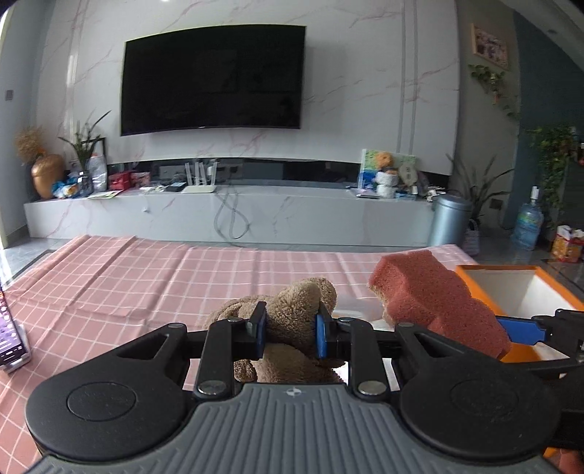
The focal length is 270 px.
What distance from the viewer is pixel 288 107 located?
58.35 inches

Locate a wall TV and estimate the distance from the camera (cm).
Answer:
[215, 77], 136.8 cm

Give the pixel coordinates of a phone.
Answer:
(9, 339)

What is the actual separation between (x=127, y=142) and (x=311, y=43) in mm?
1418

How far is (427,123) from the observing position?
1.635 meters

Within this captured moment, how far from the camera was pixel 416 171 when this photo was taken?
1.756 metres

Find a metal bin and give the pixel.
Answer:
(449,219)

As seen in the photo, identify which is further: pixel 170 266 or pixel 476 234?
pixel 476 234

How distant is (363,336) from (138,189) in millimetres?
1889

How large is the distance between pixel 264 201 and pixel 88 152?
134.4cm

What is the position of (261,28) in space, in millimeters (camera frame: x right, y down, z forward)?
(-200, -1313, 1251)

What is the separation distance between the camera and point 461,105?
5.230 ft

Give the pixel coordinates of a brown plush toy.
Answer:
[292, 310]

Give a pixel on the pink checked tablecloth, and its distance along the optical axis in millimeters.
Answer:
[146, 277], 480 millimeters

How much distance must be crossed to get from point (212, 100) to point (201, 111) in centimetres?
9.9

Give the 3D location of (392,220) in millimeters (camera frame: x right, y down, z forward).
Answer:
(628, -153, 1653)

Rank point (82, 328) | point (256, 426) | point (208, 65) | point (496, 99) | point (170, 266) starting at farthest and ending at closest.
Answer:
point (496, 99)
point (208, 65)
point (170, 266)
point (82, 328)
point (256, 426)

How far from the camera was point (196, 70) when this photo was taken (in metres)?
1.337

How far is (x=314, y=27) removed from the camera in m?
1.341

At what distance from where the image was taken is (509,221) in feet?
6.492

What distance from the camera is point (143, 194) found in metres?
1.495

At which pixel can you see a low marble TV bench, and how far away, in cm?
(226,215), 157.0 cm

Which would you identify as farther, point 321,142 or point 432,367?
point 321,142
